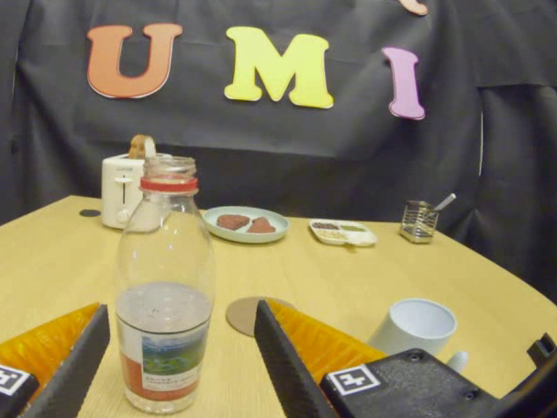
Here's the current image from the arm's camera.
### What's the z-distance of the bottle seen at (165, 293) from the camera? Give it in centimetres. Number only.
14.6

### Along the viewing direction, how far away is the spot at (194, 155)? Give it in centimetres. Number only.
83.2

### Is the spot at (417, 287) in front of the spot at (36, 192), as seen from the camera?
yes

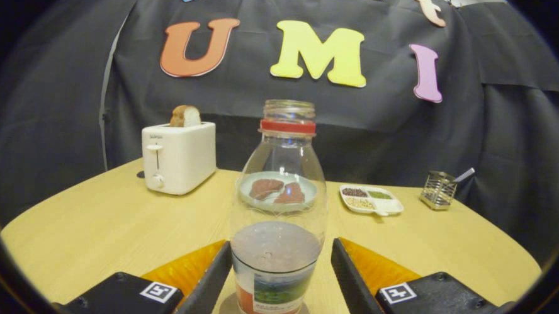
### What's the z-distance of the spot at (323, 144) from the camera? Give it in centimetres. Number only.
68.4

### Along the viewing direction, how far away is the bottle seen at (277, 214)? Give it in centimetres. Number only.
10.5

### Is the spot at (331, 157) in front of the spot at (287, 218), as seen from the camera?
no

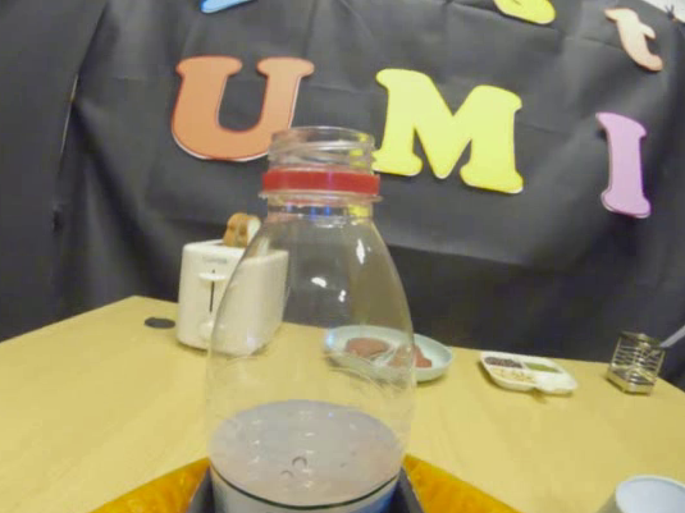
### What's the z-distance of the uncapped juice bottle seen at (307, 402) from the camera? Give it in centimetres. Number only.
9.5

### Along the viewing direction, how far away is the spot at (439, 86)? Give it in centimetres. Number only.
85.7

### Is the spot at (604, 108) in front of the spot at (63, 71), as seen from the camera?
no

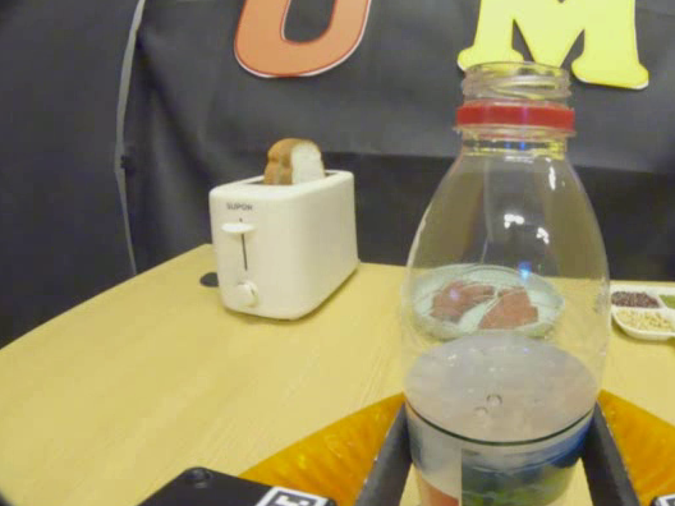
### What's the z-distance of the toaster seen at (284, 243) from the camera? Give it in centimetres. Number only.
45.2

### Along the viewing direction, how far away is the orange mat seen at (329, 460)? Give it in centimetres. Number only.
10.6

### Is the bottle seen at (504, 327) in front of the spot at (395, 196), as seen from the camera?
yes

